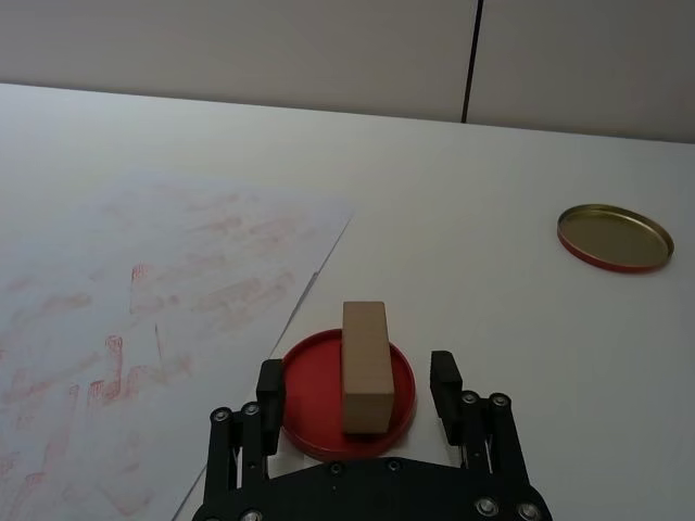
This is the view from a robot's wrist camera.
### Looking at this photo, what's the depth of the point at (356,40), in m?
0.433 m.

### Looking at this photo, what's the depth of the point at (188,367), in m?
0.227 m.

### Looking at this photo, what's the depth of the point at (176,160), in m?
0.388 m.

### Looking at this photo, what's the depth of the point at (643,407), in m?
0.207 m.

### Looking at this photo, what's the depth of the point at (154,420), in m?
0.202 m.

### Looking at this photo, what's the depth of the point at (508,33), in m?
0.394 m.

